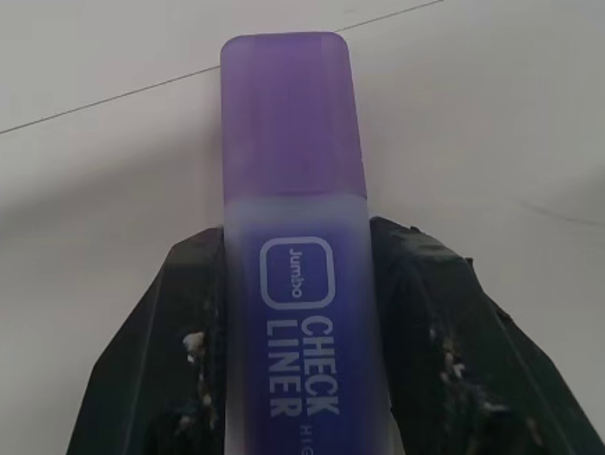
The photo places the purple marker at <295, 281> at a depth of eighty-five millimetres.
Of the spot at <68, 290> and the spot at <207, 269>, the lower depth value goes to the spot at <207, 269>.
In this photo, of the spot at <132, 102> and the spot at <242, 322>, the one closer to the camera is the spot at <242, 322>.
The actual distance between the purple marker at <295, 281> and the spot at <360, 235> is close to thirteen millimetres.
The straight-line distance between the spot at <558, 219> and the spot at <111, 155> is ninety-three millimetres.
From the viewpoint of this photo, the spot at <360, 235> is eighty-nine millimetres away.
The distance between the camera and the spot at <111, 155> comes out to one hundred fourteen millimetres.
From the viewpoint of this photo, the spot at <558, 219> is one hundred fifteen millimetres away.
